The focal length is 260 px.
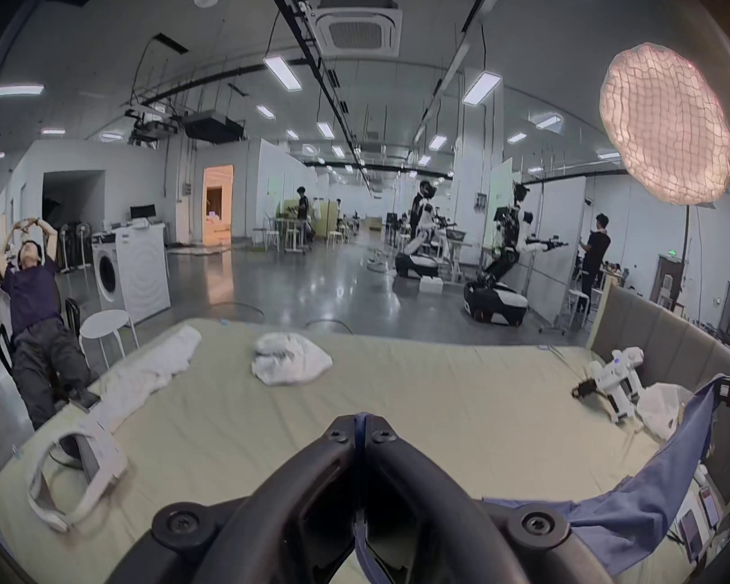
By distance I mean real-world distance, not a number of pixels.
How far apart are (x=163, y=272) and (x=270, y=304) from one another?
1.198 meters

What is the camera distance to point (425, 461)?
68mm

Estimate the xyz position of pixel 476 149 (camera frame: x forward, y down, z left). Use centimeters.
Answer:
(500.1, -334.0, -258.0)

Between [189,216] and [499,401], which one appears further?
[189,216]

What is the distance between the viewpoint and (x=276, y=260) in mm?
4748

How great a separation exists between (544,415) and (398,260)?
12.106 ft

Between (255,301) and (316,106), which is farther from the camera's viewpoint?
(316,106)

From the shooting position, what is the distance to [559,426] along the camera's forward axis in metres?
0.510

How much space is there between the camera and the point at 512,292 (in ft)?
8.491

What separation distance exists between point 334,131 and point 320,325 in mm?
6704

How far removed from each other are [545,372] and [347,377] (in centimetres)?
74.9

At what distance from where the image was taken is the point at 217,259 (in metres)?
4.569

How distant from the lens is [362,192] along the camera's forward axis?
22.074ft

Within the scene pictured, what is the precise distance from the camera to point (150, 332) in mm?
1624

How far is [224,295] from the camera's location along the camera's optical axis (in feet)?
9.082

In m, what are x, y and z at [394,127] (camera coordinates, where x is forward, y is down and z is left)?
(6.513, -4.876, -0.883)

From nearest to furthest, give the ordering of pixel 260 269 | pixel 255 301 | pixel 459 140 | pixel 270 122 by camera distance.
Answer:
pixel 255 301, pixel 260 269, pixel 459 140, pixel 270 122

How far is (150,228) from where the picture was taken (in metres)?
1.722

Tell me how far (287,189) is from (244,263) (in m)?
3.219

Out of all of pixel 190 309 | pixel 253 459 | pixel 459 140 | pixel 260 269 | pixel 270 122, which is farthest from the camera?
pixel 270 122

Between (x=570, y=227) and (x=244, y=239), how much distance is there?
692.1 centimetres

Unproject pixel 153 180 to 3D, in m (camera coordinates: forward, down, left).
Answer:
(4.820, -3.101, 5.587)

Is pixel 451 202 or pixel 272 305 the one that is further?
pixel 451 202
